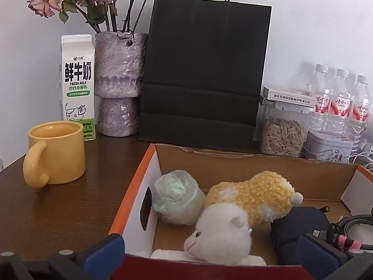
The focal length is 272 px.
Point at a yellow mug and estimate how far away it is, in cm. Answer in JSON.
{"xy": [55, 153], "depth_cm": 34.8}
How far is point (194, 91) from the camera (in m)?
0.56
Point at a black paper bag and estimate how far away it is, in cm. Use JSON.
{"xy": [206, 75], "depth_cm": 54.4}
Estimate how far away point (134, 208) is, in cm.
23.7
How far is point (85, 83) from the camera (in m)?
0.50
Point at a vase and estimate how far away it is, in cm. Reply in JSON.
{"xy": [118, 82], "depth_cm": 53.7}
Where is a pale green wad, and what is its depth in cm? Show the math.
Location: (178, 197)
Endpoints: (176, 224), (180, 169)
Span in the image = sqrt((180 - 176)^2 + (224 - 169)^2) = 55 px
Actual span: about 6.3 cm
Distance from the camera = focal length * actual span / span in the image = 272 * 6.3 / 55 = 31.2 cm
